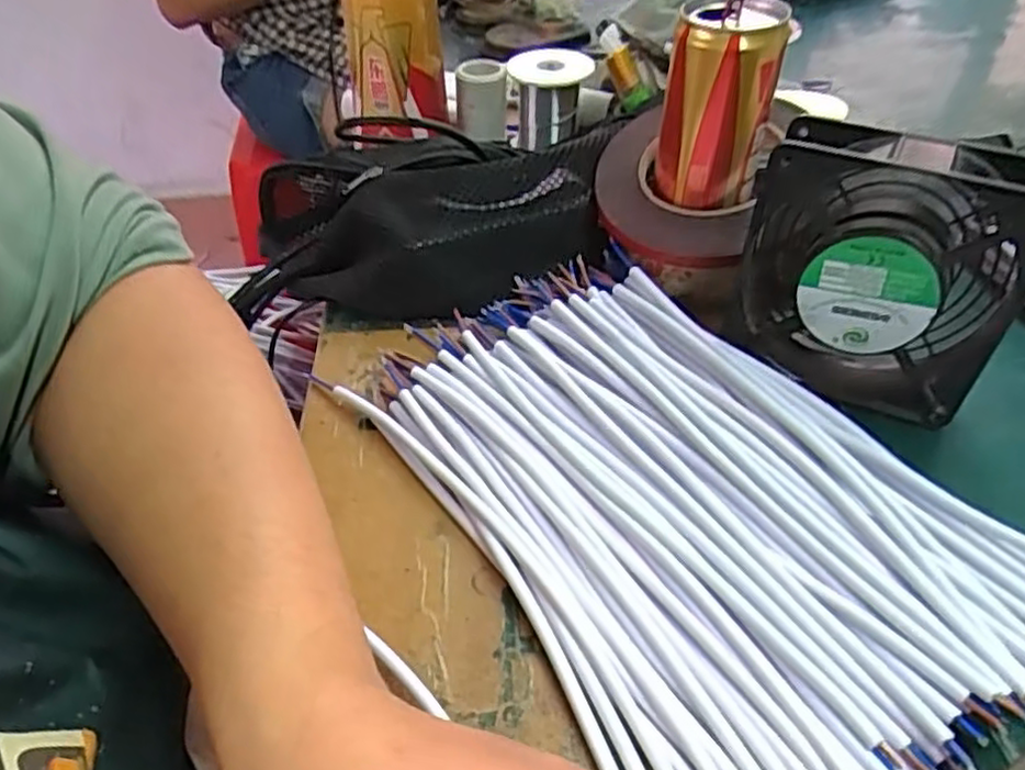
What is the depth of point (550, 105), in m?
0.552
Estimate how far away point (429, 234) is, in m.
0.430
